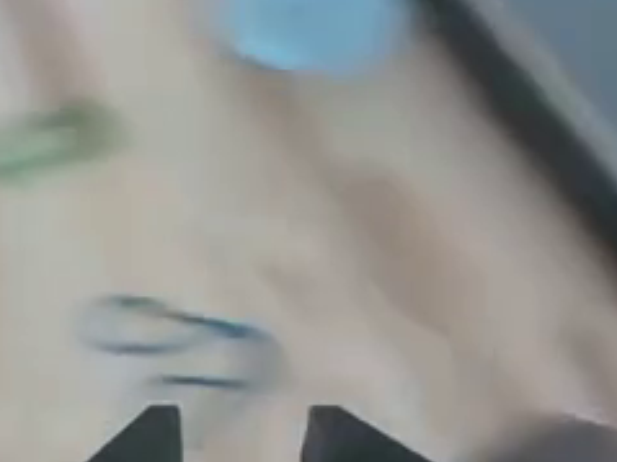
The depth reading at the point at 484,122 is 47 centimetres.
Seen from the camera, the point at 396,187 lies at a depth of 44 centimetres.
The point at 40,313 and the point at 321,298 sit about 13 centimetres from each other.
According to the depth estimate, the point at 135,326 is 38 centimetres from the camera.
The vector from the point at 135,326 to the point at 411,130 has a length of 18 centimetres.
